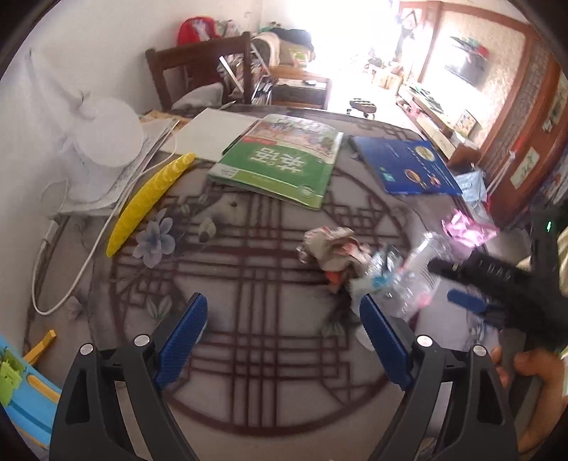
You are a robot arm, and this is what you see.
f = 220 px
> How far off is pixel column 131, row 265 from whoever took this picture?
Roughly 239 millimeters
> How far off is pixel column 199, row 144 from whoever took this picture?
Roughly 377 millimeters
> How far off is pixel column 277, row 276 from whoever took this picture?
Roughly 253 millimeters
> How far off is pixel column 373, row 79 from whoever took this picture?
Roughly 3201 millimeters
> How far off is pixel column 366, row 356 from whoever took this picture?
Roughly 205 millimeters
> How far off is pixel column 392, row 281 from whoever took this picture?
Roughly 202 millimeters
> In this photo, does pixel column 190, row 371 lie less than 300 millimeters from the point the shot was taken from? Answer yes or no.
Yes
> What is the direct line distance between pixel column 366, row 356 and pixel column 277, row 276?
Roughly 140 millimeters
